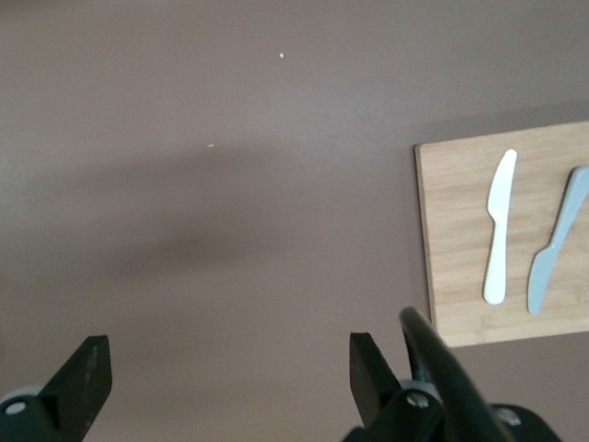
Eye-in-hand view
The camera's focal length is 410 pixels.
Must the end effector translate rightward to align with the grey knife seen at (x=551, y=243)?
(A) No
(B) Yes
B
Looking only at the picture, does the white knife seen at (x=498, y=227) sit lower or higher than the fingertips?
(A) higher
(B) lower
A
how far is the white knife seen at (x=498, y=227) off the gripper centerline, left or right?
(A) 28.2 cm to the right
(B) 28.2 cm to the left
A
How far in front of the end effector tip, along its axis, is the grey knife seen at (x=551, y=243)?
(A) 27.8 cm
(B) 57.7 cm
A
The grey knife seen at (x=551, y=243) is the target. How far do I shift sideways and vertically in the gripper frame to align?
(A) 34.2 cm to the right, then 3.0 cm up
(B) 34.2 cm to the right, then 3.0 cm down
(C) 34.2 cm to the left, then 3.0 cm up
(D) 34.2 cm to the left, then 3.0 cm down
B
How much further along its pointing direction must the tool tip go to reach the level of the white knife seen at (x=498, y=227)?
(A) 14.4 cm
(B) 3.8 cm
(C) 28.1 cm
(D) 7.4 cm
C
